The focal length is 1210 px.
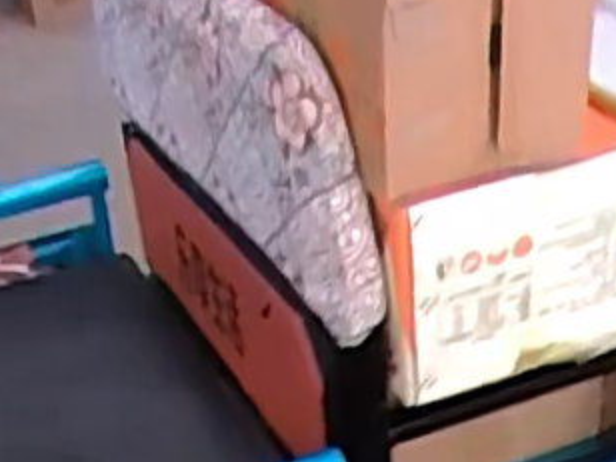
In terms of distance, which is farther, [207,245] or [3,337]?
[3,337]

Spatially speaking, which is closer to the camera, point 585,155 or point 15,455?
point 585,155

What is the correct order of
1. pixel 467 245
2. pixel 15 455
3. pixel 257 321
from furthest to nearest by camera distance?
pixel 15 455 → pixel 257 321 → pixel 467 245

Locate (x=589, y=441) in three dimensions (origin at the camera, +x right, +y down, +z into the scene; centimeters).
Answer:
(29.6, 22.1, 127.2)

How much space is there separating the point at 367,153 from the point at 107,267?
24.04 inches

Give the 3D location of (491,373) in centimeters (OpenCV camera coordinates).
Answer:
(16.5, 12.8, 108.9)

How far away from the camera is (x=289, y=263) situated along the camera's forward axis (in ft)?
3.742

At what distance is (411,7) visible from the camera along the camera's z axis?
0.903 meters

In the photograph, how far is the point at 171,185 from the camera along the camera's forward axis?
1448 millimetres

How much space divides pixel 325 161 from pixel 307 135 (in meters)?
0.030

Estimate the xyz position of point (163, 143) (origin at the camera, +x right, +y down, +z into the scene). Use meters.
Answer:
(-0.172, -0.104, 1.443)

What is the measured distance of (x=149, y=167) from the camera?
60.59 inches

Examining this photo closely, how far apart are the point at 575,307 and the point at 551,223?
0.311ft

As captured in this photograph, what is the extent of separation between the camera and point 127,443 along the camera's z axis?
57.77 inches

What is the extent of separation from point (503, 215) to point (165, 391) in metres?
0.634

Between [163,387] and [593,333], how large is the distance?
1.987 ft

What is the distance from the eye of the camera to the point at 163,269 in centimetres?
155.5

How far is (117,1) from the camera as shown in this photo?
4.515 ft

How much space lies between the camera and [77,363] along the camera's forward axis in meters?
1.567

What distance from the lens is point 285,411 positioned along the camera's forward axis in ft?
4.486

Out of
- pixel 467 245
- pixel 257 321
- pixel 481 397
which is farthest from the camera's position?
pixel 257 321

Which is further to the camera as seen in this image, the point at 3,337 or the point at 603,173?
the point at 3,337

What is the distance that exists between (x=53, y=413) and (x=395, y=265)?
0.676 m
